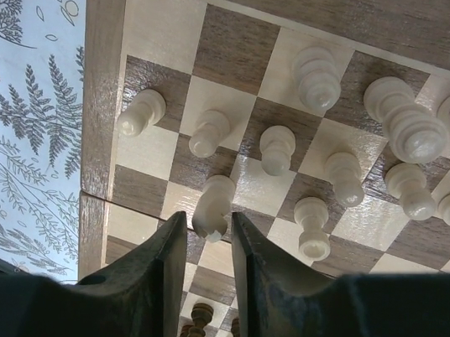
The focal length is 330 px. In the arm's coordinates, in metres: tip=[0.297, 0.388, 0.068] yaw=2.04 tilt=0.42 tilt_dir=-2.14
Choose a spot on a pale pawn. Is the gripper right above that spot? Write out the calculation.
Pale pawn: pixel (216, 199)
Going straight down, the gripper lands at: (206, 219)
Gap right in the image ≈ 0.003 m
Gap up in the image ≈ 0.005 m
Image right, in the arm's axes = (cos(yaw), sin(yaw)) = (cos(2.04), sin(2.04)) = (-0.452, 0.892)
Image up, in the arm's axes = (-sin(yaw), cos(yaw)) = (-0.892, -0.452)
Move = gap right × image right + gap up × image up = 0.003 × (-0.452, 0.892) + 0.005 × (-0.892, -0.452) = (-0.006, 0.000) m
Target = tip + move = (0.297, 0.388) + (-0.006, 0.000) = (0.291, 0.388) m
Length of the move = √((-0.006)² + 0.000²) = 0.006 m
Lined up (within 0.02 m)? 0.006 < 0.02, so yes
